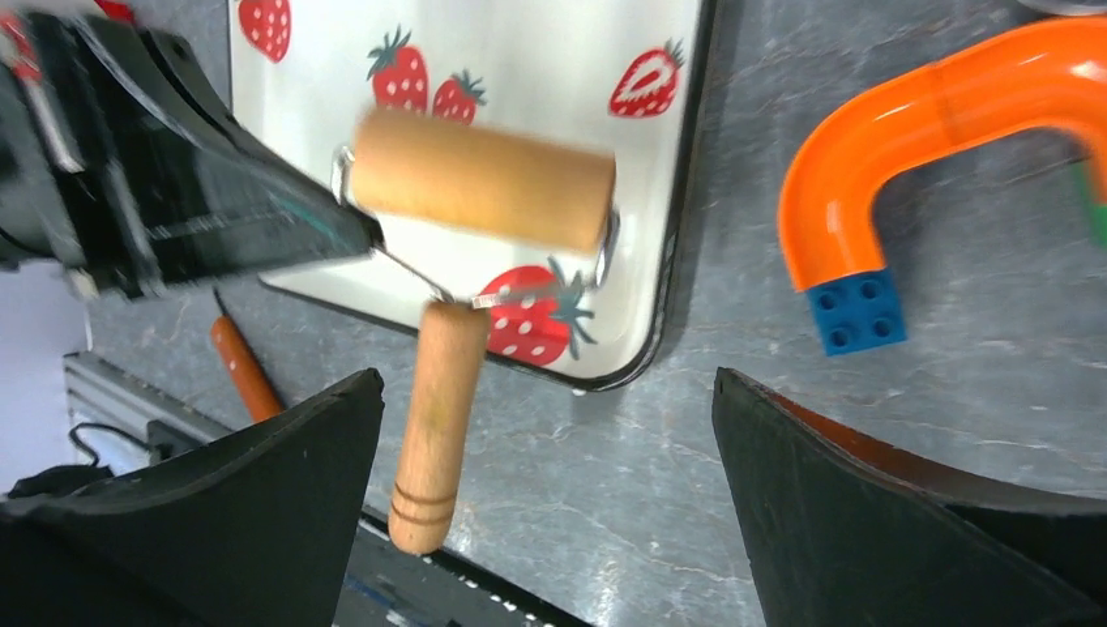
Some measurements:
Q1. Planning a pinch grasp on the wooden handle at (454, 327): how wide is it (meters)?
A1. It's about 0.025m across.

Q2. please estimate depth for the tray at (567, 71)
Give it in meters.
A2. Estimated at 0.293m.

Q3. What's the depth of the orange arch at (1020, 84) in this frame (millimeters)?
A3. Roughly 181mm from the viewpoint.

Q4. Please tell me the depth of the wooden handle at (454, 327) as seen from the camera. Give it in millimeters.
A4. The camera is 225mm from the wooden handle at (454, 327).

